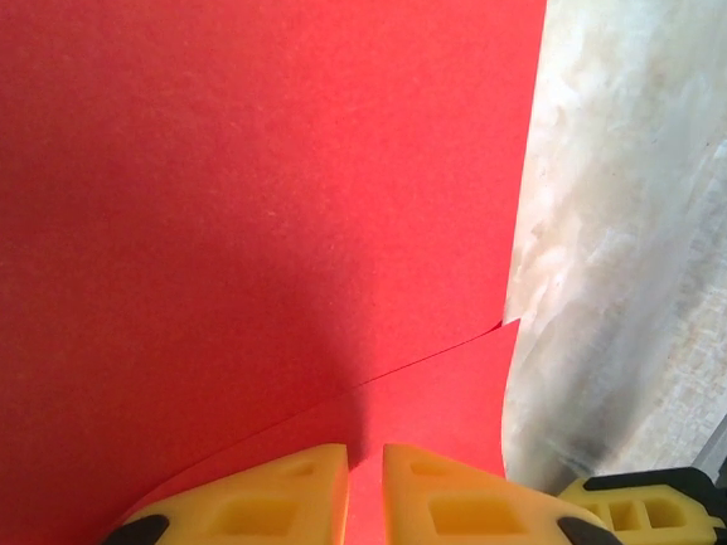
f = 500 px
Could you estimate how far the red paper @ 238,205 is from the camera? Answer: Its depth is about 6.2 cm.
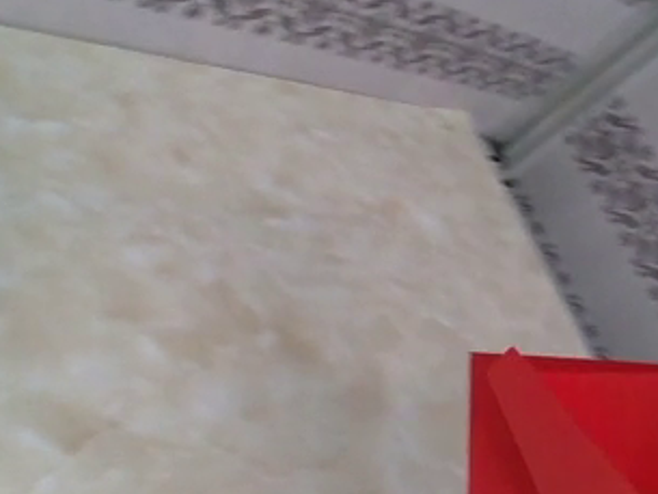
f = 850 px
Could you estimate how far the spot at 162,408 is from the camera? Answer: Its depth is about 42.5 cm.
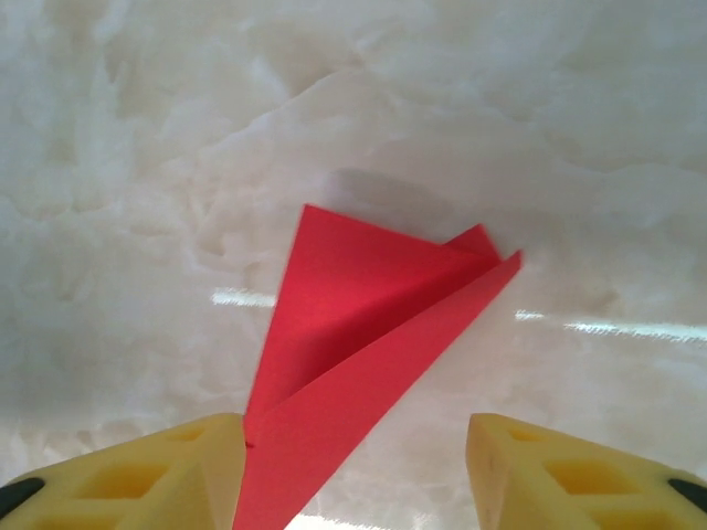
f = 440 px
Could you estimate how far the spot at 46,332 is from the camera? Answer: Its depth is about 21.3 cm.
